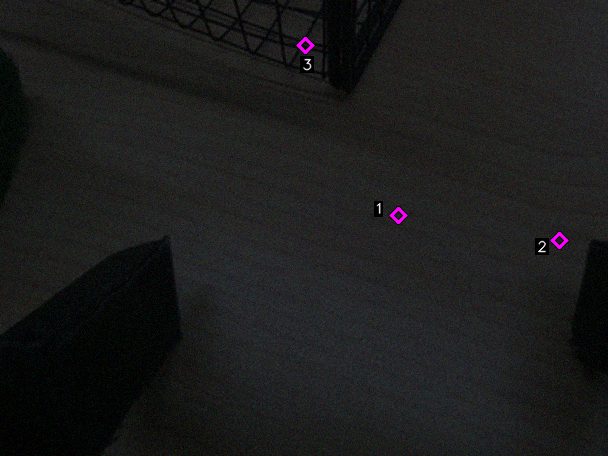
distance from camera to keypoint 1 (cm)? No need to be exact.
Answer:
11 cm
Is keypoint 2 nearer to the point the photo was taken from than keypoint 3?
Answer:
yes
